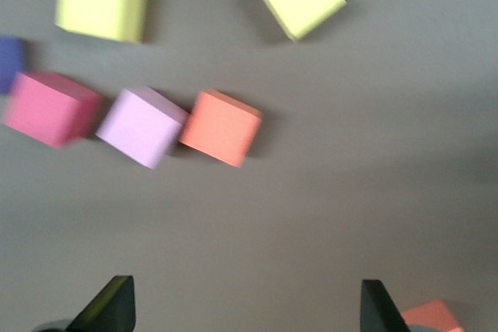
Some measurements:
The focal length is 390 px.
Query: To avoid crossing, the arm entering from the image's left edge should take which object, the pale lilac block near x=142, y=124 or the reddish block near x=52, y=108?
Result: the reddish block
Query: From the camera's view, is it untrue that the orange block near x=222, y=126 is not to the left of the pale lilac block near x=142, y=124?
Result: no
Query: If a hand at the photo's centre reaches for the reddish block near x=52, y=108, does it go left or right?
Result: left
